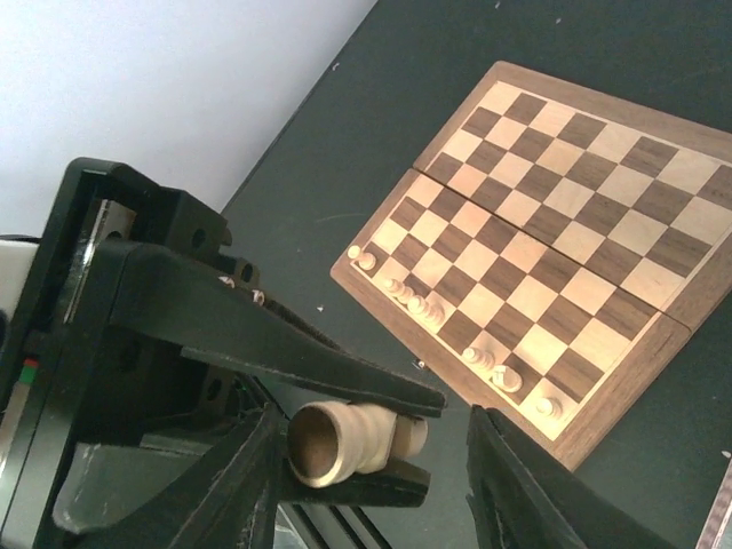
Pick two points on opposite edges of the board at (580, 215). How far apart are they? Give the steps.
True size ~ 28.4 cm
Endpoints: (445, 381), (663, 114)
Size in the image = sqrt((663 - 445)**2 + (381 - 114)**2) = 345 px
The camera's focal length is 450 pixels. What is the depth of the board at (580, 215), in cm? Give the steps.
Distance = focal length * true size / size in the image = 450 * 28.4 / 345 = 37.0 cm
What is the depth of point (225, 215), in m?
0.654
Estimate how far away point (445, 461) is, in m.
0.382
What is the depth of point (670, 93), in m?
0.390
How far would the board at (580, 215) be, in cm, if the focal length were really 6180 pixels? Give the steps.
Distance = focal length * true size / size in the image = 6180 * 28.4 / 345 = 508.7 cm
